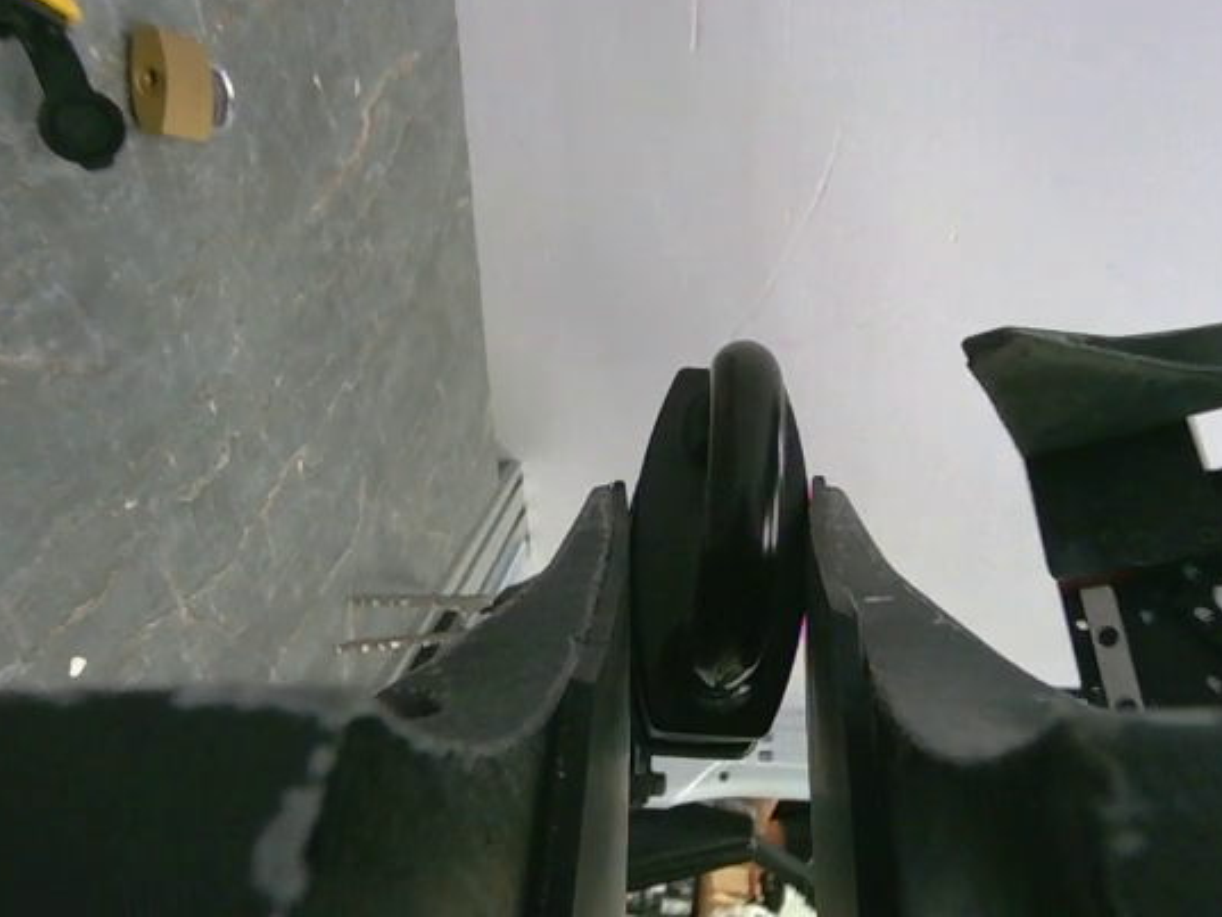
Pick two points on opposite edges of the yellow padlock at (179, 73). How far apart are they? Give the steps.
Physical span ≈ 3.7 cm
Edge pixels: (179, 32), (179, 137)
Span in pixels = 137 − 32 = 105 px
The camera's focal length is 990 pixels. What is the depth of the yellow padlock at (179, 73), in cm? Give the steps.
Depth = focal length × physical span ÷ span in pixels = 990 × 3.7 ÷ 105 = 34.9 cm
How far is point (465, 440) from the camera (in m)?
0.717
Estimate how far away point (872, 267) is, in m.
0.785
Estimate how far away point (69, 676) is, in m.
0.311
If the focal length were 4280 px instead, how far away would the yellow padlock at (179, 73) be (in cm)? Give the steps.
Depth = focal length × physical span ÷ span in pixels = 4280 × 3.7 ÷ 105 = 150.8 cm
